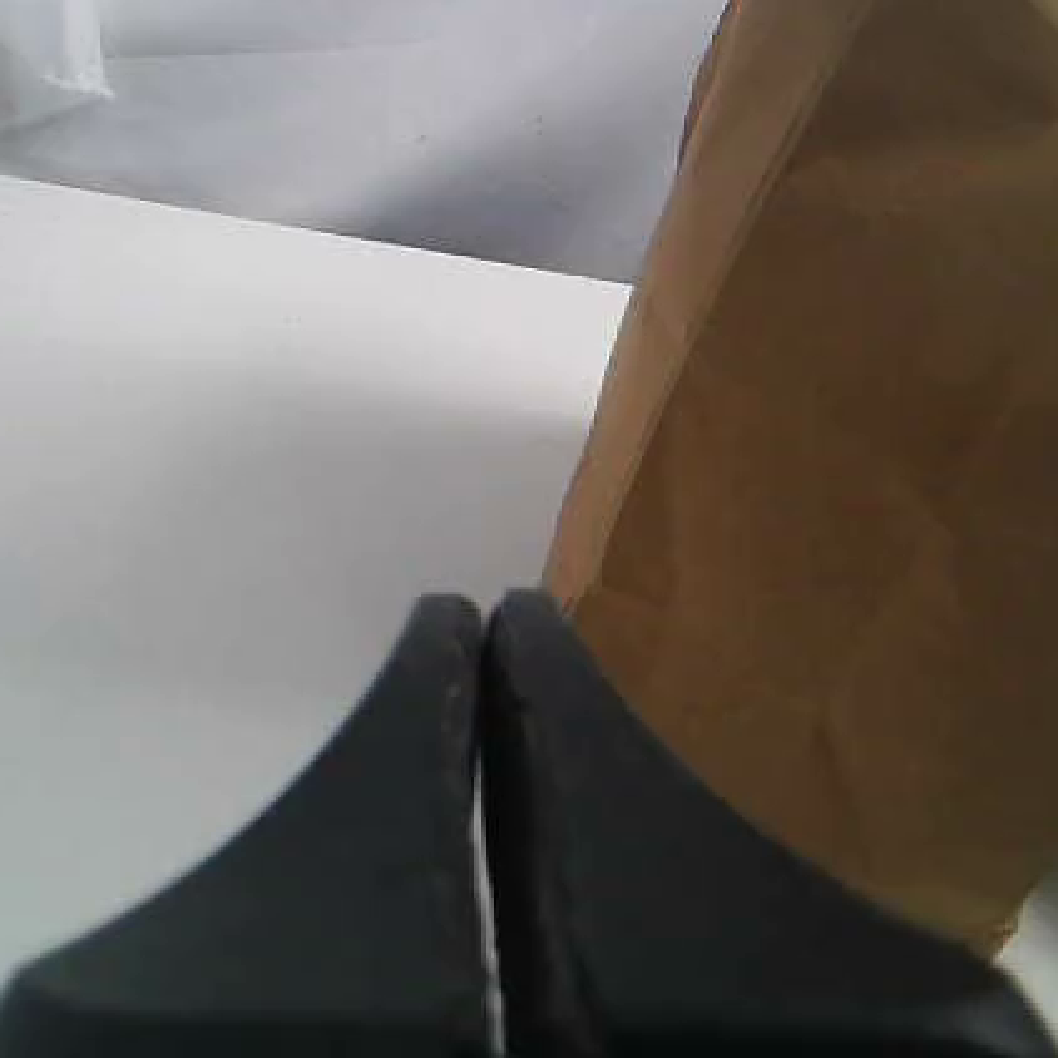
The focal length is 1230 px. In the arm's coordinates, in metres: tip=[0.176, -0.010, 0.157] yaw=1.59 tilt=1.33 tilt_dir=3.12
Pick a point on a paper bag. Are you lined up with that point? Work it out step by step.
Paper bag: pixel (936, 409)
Where the gripper would land if lowered vertically: below the picture
Error right in the picture ≈ 0.094 m
Error up in the picture ≈ 0.121 m
Picture right, in the arm's axes = (cos(yaw), sin(yaw)) = (cos(1.59), sin(1.59)) = (-0.019, 1.000)
Picture up, in the arm's axes = (-sin(yaw), cos(yaw)) = (-1.000, -0.019)
Move = error right × picture right + error up × picture up = 0.094 × (-0.019, 1.000) + 0.121 × (-1.000, -0.019) = (-0.123, 0.092) m
New position = tip + move = (0.176, -0.010) + (-0.123, 0.092) = (0.053, 0.082) m
Distance to move = √((-0.123)² + 0.092²) = 0.154 m
Lined up (within 0.02 m)? 0.154 ≥ 0.02, so no
